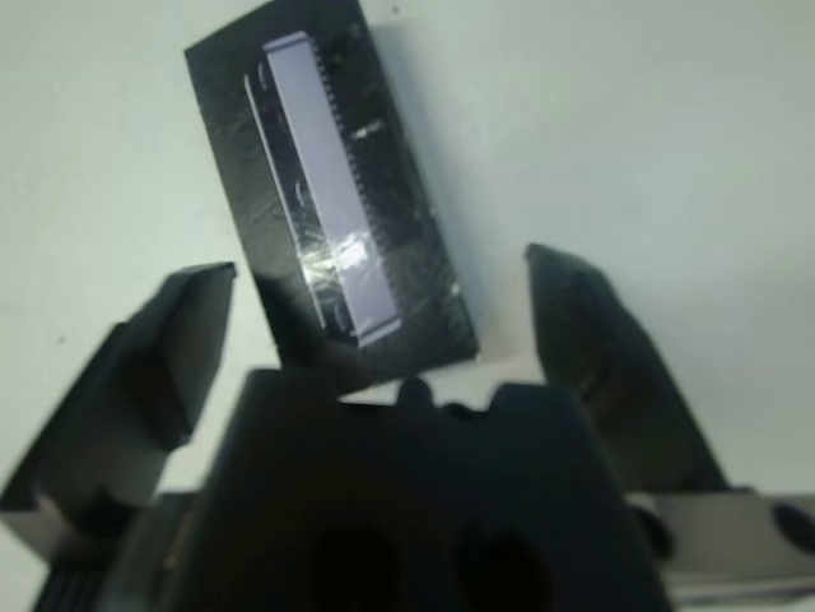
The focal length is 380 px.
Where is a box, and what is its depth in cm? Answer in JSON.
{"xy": [352, 270], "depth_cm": 10.1}
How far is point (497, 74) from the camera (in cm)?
11.0
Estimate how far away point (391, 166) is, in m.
0.099
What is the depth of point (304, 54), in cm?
10.4
